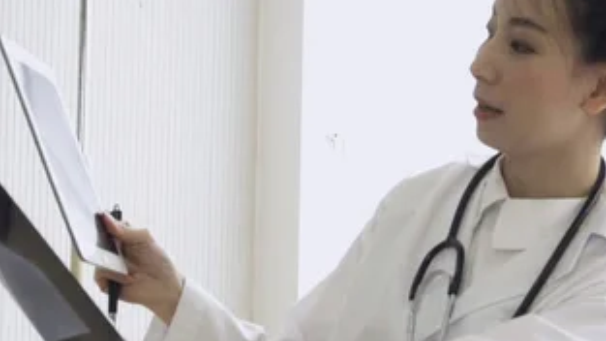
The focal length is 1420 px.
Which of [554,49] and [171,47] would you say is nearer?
[554,49]

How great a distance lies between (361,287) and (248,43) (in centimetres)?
159

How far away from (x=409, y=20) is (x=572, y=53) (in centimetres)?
151

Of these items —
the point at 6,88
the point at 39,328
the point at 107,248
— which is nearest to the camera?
the point at 39,328

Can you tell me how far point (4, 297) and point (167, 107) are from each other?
58 centimetres

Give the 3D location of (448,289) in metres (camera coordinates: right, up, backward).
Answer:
(0.17, -0.14, -1.70)

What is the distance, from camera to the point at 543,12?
1.72m

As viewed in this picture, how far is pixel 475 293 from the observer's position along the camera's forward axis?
5.46ft

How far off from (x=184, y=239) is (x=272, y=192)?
249mm

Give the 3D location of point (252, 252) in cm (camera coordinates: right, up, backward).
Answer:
(-12, -19, -330)

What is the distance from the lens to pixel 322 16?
3269 mm

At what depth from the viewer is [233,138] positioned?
3260 millimetres

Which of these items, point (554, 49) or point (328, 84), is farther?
point (328, 84)

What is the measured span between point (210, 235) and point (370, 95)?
0.49 metres

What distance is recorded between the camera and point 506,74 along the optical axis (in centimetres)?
171

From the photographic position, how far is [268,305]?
129 inches

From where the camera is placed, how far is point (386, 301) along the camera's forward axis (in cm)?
175

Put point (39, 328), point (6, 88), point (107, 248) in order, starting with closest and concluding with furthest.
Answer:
point (39, 328)
point (107, 248)
point (6, 88)

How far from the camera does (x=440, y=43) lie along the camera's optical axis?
3.12 metres

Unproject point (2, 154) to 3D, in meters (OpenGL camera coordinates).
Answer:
(-0.59, 0.03, -2.81)

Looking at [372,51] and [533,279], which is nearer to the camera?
[533,279]

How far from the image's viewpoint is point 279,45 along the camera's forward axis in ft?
10.8

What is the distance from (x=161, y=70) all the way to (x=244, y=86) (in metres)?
0.24
